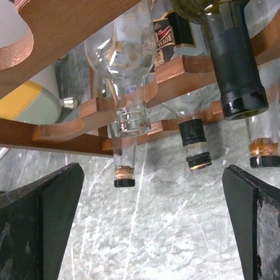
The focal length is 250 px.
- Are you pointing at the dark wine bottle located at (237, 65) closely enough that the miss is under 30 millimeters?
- No.
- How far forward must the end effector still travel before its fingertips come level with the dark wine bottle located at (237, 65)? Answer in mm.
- 62 millimeters.
